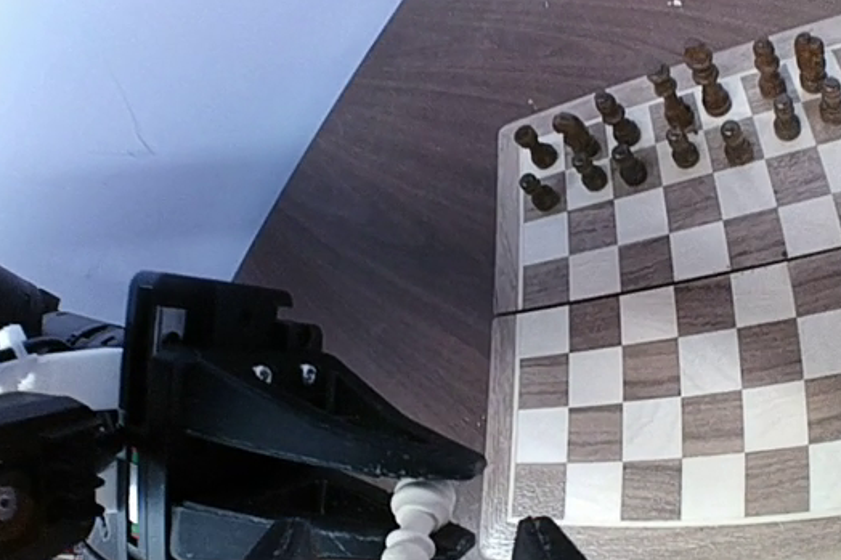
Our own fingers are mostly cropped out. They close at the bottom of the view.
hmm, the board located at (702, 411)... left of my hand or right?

right

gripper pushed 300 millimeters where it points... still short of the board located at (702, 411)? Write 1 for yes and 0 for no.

0

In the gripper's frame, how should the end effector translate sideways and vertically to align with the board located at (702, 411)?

138 millimeters right; 70 millimeters down

